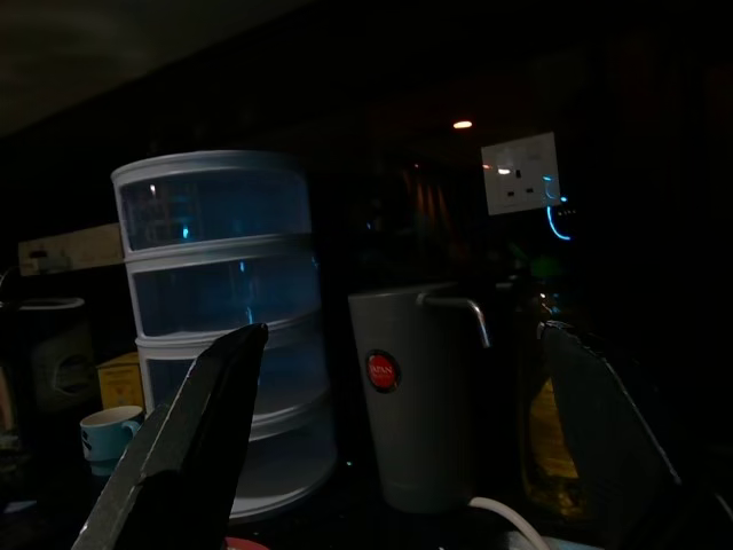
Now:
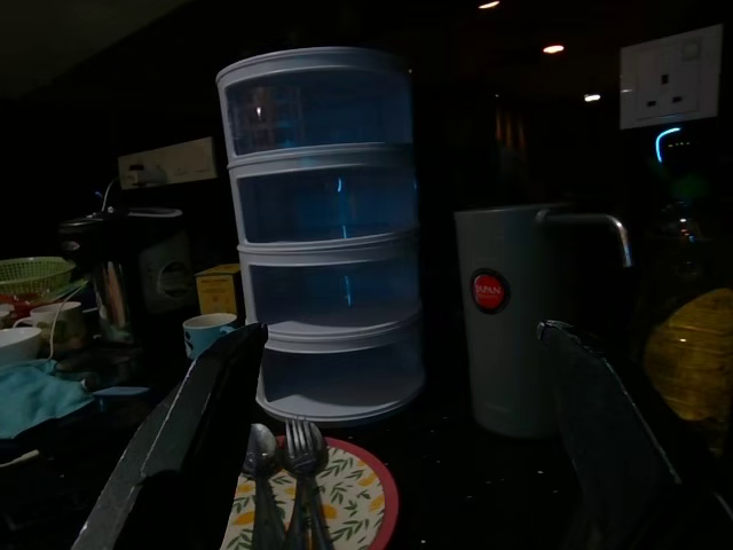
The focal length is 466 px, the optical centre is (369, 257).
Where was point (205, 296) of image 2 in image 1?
[108, 389]
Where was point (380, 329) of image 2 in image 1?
[283, 414]
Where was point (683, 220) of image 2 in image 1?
[543, 295]
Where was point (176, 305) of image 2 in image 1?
[75, 401]
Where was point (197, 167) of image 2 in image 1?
[104, 253]
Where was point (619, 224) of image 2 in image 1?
[476, 308]
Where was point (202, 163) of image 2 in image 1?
[109, 248]
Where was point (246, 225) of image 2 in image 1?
[144, 318]
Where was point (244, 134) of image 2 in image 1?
[140, 230]
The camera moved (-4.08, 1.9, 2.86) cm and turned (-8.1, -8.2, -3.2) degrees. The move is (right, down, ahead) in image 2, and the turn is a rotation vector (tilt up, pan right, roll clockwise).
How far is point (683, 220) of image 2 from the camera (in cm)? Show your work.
Same point in image 1: (543, 295)
Lens distortion: small
Corrected for the turn = (543, 295) rotated by (8.1, 8.2, 3.2) degrees = (622, 241)
Shift in x = 622 - 683 = -61 px
Pixels from centre = 622 - 369 = 253 px
Depth = (focal length * move right - pixels from centre * move ahead) / shift = (466 * (-4.08) - 253 * 2.86) / (-61) = (-1901.28 - 723.58) / (-61) = -2624.86 / (-61) = 43.0 cm
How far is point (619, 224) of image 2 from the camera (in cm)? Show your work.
Same point in image 1: (476, 308)
Lens distortion: small
Corrected for the turn = (476, 308) rotated by (8.1, 8.2, 3.2) degrees = (547, 251)
Shift in x = 547 - 619 = -72 px
Pixels from centre = 547 - 369 = 178 px
Depth = (focal length * move right - pixels from centre * move ahead) / shift = (466 * (-4.08) - 178 * 2.86) / (-72) = (-1901.28 - 509.08) / (-72) = -2410.36 / (-72) = 33.5 cm
